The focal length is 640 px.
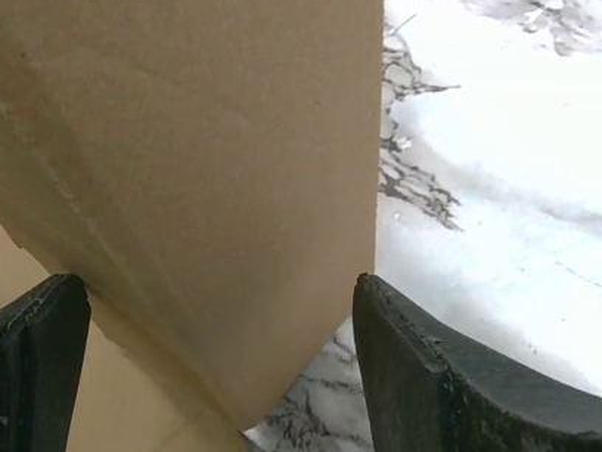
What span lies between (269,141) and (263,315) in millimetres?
57

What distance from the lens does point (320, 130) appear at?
0.404ft

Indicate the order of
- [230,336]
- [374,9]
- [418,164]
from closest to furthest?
[374,9] < [230,336] < [418,164]

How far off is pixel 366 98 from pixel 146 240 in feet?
0.182

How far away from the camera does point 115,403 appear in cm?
21.2

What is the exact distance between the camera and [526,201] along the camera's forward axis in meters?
0.222

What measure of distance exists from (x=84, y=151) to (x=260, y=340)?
93 millimetres

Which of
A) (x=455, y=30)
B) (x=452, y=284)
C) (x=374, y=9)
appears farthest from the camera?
(x=455, y=30)

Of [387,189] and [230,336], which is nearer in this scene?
[230,336]

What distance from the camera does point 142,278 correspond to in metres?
0.108

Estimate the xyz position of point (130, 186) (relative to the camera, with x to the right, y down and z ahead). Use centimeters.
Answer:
(-2.4, -0.6, 8.9)

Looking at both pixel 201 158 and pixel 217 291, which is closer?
pixel 201 158

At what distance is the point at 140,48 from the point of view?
7.6 centimetres

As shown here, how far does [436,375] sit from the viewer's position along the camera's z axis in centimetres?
8.8

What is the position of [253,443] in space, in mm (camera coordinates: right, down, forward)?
(-15, 68, 201)

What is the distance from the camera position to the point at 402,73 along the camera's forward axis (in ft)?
0.827

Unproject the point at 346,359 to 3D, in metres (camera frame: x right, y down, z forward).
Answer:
(0.014, 0.043, 0.208)

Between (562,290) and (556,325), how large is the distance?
0.012 metres

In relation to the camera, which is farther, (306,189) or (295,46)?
(306,189)

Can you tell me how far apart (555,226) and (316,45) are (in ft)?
0.460

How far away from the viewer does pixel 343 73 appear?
0.385 feet

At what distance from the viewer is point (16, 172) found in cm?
8.9

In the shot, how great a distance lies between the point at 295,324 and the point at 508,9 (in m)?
0.161
